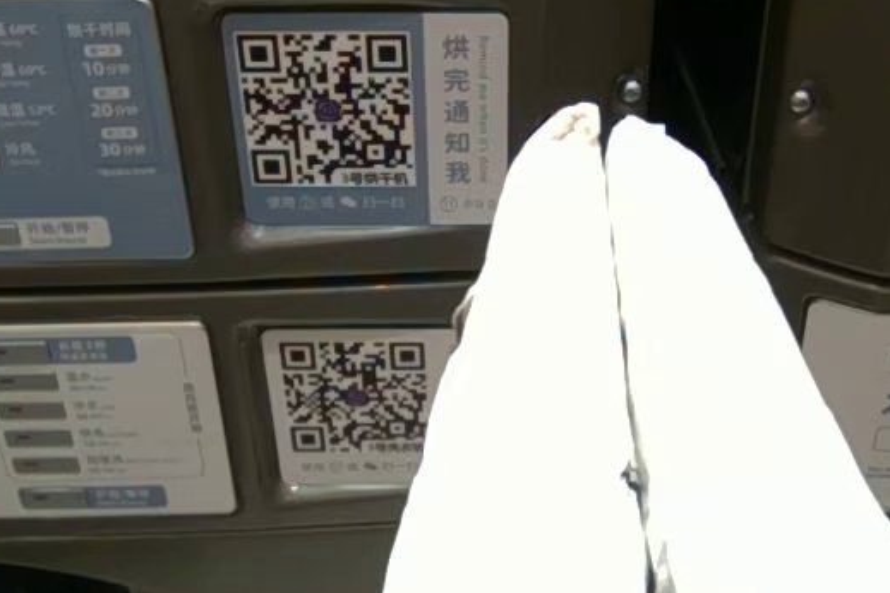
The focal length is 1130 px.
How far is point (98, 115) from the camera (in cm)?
40.2
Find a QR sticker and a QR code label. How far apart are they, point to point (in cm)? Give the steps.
QR sticker: pixel (328, 81), depth ≈ 40.6 cm
QR code label: pixel (350, 376), depth ≈ 47.5 cm
Difference across the image ≈ 11.5 cm
Depth difference = 47.5 − 40.6 = 6.9 cm
Distance = √(difference across the image² + depth difference²) = √(11.5² + 6.9²) = 13.4 cm
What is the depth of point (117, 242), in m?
0.430
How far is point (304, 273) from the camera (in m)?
0.441
